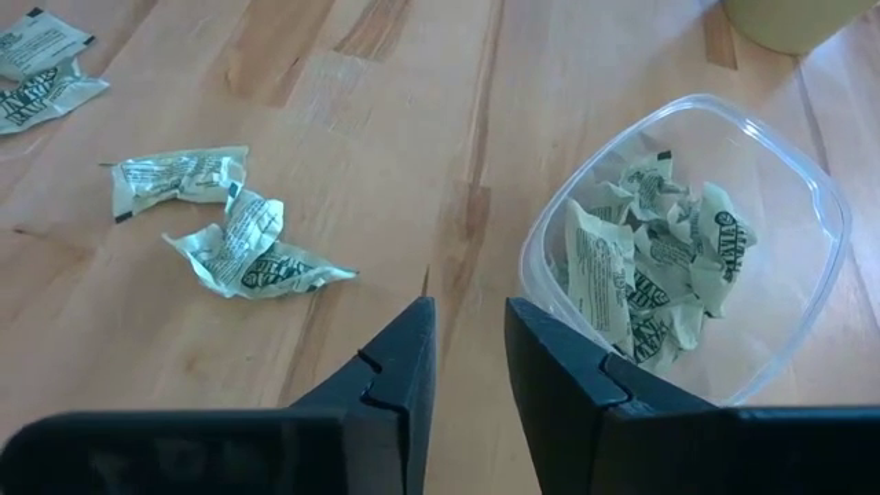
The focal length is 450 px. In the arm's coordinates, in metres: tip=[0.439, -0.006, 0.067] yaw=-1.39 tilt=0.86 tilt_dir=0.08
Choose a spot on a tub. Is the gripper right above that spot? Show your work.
Tub: pixel (550, 219)
Going straight down, the gripper lands at: (440, 385)
Offset right in the image: about 0.036 m
Offset up in the image: about 0.052 m
Image right, in the arm's axes = (cos(yaw), sin(yaw)) = (cos(-1.39), sin(-1.39)) = (0.180, -0.984)
Image up, in the arm's axes = (-sin(yaw), cos(yaw)) = (0.984, 0.180)
Move = offset right * image right + offset up * image up = 0.036 * (0.180, -0.984) + 0.052 * (0.984, 0.180) = (0.058, -0.026) m
Target = tip + move = (0.439, -0.006) + (0.058, -0.026) = (0.497, -0.032) m
Length of the move = sqrt(0.058^2 + (-0.026)^2) = 0.064 m
Lined up (within 0.02 m)? 0.064 >= 0.02, so no
